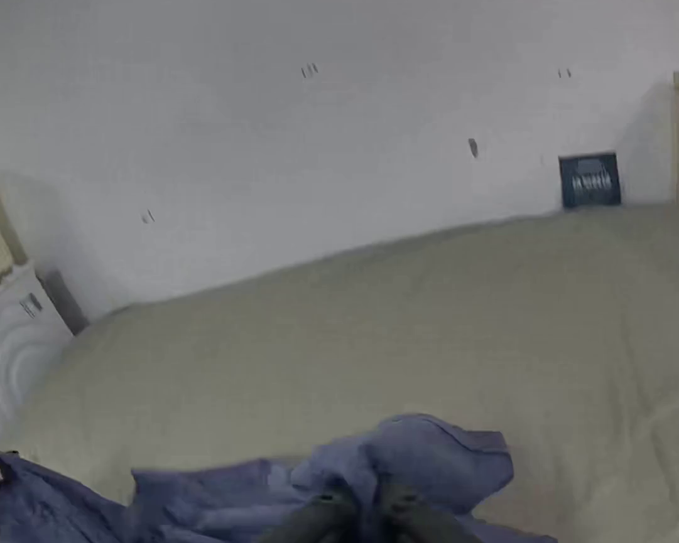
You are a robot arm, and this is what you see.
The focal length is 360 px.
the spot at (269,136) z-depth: 88.5 cm
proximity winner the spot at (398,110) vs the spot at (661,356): The spot at (661,356)
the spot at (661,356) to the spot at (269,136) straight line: 92.6 cm
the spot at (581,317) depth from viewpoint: 41.7 cm
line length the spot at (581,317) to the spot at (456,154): 54.2 cm
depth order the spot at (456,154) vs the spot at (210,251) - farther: The spot at (210,251)
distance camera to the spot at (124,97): 87.9 cm
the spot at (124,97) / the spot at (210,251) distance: 55.8 cm
